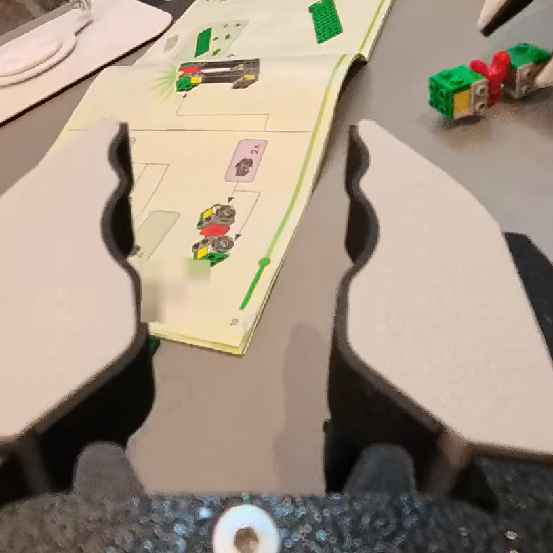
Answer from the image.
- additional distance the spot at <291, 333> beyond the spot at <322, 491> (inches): 1.3
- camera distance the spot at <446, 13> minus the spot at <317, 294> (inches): 4.1
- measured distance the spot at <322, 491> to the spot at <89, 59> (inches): 14.4
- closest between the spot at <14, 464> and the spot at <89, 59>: spot at <14, 464>
